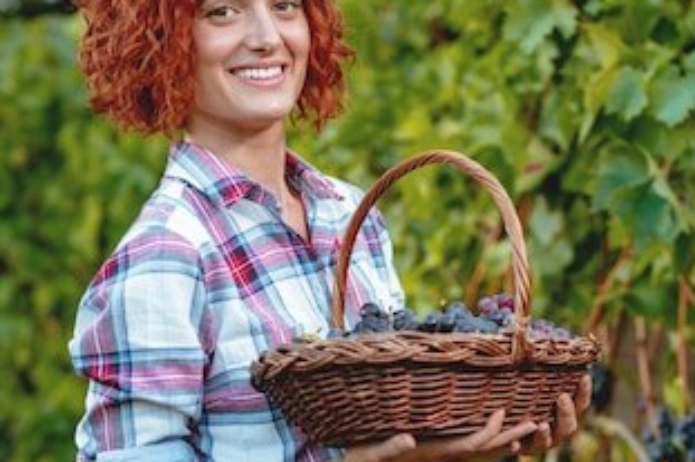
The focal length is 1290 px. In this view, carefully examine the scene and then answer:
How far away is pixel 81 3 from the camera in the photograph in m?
1.74

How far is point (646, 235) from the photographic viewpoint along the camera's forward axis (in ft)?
7.40

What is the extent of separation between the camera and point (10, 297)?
15.1 feet

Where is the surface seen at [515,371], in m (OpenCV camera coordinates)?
(0.18, 0.15, 1.36)

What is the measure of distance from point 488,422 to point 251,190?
0.42 m

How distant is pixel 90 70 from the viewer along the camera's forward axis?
1.69 metres

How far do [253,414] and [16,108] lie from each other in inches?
131

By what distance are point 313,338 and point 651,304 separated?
1266 mm

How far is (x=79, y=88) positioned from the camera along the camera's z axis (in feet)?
14.7

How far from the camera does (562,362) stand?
1.40 m

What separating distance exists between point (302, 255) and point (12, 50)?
10.6ft

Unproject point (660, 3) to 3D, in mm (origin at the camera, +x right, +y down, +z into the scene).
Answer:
(561, -408, 2292)

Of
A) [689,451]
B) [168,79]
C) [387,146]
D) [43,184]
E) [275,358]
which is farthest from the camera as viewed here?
[43,184]

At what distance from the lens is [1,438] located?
4822mm

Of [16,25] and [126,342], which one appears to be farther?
[16,25]

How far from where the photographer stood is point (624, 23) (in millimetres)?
2407

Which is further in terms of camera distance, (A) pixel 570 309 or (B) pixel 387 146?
(B) pixel 387 146

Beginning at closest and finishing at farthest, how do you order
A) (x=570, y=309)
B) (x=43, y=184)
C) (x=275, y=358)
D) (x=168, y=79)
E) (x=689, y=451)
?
(x=275, y=358) < (x=168, y=79) < (x=689, y=451) < (x=570, y=309) < (x=43, y=184)

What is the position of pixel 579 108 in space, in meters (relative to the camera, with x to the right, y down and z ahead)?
(0.45, -0.24, 2.48)

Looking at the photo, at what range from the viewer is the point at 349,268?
1.67 m

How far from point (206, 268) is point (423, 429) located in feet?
1.03

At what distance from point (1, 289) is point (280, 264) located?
3.26 meters

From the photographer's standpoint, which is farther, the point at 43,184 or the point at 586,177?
the point at 43,184
